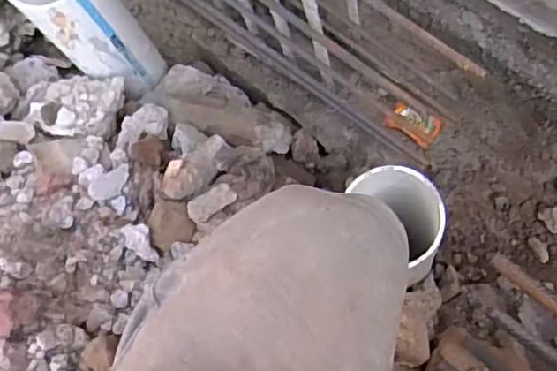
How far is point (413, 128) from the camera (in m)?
0.976
